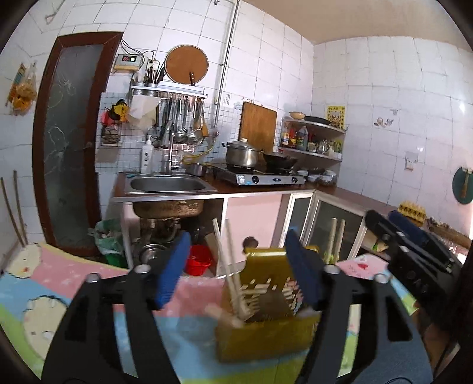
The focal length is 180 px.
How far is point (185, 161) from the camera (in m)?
1.370
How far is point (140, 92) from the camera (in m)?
1.007
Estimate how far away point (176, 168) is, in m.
1.337
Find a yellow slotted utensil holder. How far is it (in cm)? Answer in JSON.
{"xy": [266, 331], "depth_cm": 14.4}
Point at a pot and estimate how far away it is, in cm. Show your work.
Pixel: (242, 155)
Opposite edges: (226, 152), (258, 155)
Size in pixels = sqrt((258 - 226)**2 + (155 - 152)**2) = 32 px
Actual size ~ 22.7 cm
Distance from the camera = focal length * actual size / size in pixels = 180 * 22.7 / 32 = 127.7 cm
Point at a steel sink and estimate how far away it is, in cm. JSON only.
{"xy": [167, 185], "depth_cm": 105.9}
